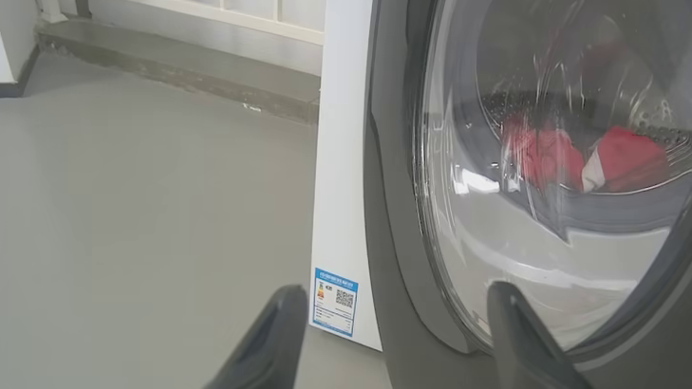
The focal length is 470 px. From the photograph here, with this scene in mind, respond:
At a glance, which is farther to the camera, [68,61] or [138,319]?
[68,61]

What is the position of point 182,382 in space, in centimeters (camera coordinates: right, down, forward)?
(-23.4, 27.1, 65.5)

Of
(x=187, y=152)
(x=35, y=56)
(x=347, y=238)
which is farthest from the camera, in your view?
(x=35, y=56)

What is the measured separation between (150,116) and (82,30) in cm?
55.8

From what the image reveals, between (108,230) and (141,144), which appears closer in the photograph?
(108,230)

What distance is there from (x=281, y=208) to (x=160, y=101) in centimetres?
74.7

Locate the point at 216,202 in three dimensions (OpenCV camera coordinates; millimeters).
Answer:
(-292, 25, 1096)

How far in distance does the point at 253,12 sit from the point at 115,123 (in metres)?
0.52

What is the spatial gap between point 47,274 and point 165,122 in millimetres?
694

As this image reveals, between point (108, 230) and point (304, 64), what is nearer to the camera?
point (108, 230)

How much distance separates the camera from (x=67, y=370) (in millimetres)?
662

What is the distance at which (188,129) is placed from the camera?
1420 mm

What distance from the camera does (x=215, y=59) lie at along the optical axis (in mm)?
1596

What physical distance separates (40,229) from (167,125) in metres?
0.55

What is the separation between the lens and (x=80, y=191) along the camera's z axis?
109.3 cm

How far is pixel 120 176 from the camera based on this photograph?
1164mm

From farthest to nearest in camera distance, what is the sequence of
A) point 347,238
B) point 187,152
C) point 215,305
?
point 187,152 > point 215,305 > point 347,238

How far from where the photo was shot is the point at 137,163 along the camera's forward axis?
1.23 metres

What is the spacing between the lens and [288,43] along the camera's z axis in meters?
1.53

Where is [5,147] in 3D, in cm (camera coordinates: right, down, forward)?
(-84.7, -11.1, 124.7)

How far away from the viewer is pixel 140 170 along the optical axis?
3.933ft

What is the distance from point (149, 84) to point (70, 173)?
64.4 centimetres

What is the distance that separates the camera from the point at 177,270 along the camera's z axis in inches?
34.45
